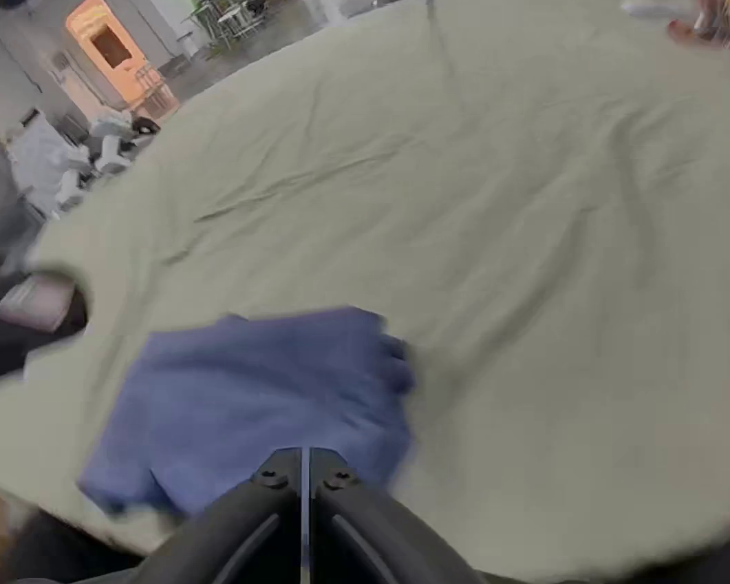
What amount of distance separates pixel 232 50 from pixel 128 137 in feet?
14.53

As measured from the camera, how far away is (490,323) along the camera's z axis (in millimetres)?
232

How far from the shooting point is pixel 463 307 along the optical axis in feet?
0.81

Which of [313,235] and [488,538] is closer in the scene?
[488,538]

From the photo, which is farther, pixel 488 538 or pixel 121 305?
pixel 121 305

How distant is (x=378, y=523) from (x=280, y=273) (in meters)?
0.28

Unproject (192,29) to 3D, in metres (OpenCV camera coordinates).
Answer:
(-2.816, -4.591, 5.332)

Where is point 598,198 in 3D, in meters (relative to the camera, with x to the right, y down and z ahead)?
(0.173, -0.067, 0.253)

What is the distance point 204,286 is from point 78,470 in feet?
0.75

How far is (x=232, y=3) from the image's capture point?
4.91 metres

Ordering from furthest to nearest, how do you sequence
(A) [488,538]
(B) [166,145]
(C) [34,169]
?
(C) [34,169]
(B) [166,145]
(A) [488,538]

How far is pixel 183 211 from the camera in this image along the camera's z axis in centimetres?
50.2

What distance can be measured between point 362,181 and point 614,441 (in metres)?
0.30

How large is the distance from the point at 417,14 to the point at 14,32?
8.14 metres

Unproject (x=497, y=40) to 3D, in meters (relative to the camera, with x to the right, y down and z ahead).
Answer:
(0.202, -0.354, 0.470)

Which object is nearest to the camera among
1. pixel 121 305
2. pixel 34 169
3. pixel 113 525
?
pixel 113 525

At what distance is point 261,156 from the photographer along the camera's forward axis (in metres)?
0.50

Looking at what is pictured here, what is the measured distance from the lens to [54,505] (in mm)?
264

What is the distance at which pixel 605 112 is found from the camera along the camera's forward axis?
304mm

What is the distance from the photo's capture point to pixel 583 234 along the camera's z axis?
0.24 meters

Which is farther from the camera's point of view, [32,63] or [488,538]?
[32,63]

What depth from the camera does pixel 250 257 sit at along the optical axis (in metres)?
0.37

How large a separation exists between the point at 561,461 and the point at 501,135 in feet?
0.93
